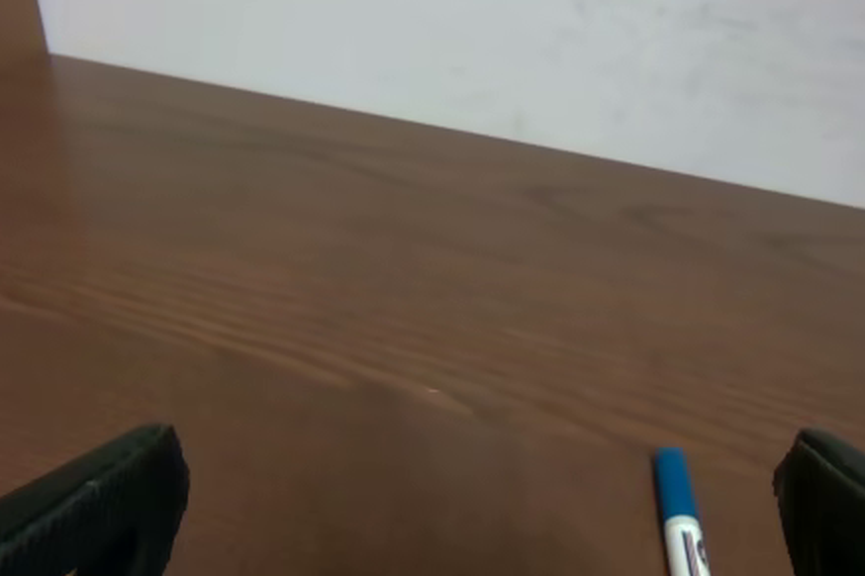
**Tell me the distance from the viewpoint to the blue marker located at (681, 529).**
10.4 in.

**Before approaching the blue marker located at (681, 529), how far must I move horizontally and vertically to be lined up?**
Right: 3.3 in and down: 6.0 in.

